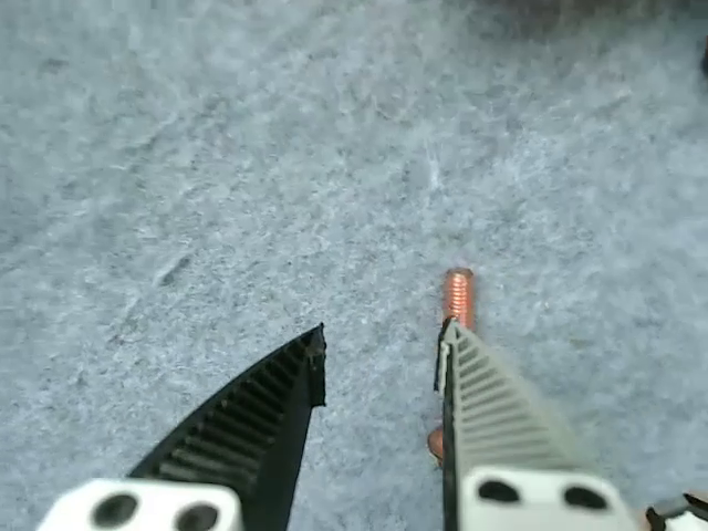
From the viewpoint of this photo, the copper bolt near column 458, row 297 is 16 centimeters away.
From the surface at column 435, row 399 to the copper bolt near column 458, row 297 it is 5 centimeters.
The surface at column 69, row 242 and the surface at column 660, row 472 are 23 centimeters apart.
